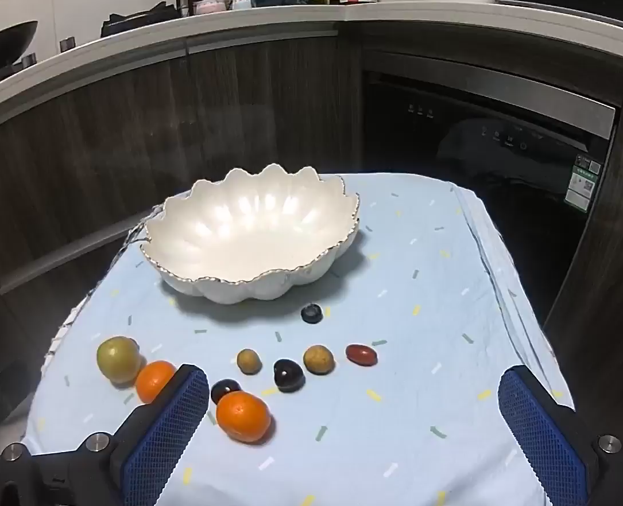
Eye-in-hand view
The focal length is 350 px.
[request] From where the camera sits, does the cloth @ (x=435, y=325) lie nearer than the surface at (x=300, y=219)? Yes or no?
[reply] Yes
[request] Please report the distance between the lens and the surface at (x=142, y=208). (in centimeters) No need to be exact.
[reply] 72 cm
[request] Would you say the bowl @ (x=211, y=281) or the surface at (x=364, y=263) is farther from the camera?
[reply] The surface at (x=364, y=263)
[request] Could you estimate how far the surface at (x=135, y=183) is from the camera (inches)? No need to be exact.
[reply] 27 in
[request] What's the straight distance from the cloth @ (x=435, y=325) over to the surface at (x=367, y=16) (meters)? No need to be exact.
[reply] 0.66 m
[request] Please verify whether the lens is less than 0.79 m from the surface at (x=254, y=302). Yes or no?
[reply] Yes
